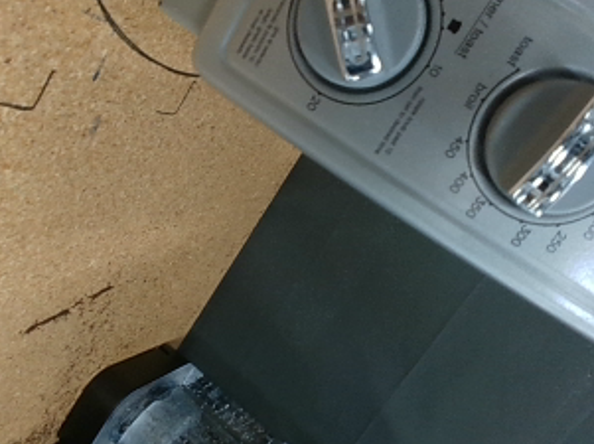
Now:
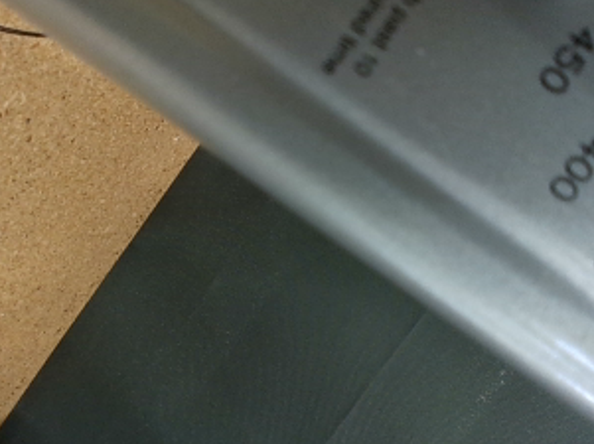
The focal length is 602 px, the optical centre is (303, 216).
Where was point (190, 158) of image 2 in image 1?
hidden
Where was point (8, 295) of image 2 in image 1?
[194, 243]
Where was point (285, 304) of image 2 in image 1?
[389, 249]
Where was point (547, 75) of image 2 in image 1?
[447, 152]
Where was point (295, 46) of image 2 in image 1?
[365, 145]
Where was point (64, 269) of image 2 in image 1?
[227, 225]
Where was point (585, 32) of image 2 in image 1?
[460, 137]
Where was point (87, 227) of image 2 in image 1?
[243, 194]
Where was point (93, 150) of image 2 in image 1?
[249, 140]
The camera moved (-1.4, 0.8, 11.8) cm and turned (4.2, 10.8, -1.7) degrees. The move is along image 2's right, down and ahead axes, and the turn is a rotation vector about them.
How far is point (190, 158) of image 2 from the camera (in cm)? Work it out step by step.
In image 1: hidden, so can't triangulate
Depth by eye: about 42.2 cm
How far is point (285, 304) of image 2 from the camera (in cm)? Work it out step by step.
In image 1: (389, 249)
Lens distortion: small
Without the rotation = (389, 249) rotated by (-4.2, -10.8, 1.7) degrees = (273, 294)
Shift in x = 273 - 285 = -12 px
Pixels from centre = 273 - 303 = -30 px
Depth = (focal length * move right - pixels from centre * move ahead) / shift = (602 * (-1.4) - (-30) * 11.8) / (-12) = (-842.8 - (-354)) / (-12) = -488.8 / (-12) = 40.7 cm
